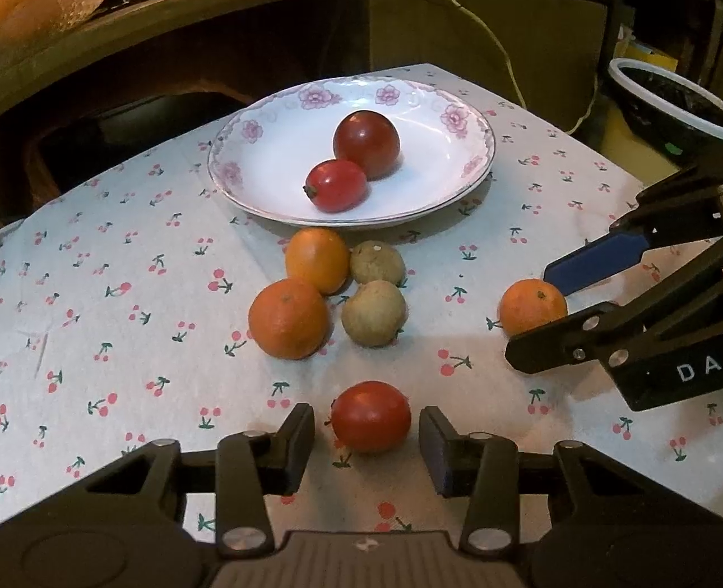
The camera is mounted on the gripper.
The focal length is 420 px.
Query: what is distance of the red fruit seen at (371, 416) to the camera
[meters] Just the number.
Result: 0.142
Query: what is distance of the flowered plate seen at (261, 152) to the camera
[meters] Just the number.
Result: 0.279
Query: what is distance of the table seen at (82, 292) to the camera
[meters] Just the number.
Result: 0.220
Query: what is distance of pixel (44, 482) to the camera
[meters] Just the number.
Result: 0.143
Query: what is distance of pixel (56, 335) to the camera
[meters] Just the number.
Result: 0.199
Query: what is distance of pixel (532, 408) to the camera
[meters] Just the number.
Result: 0.165
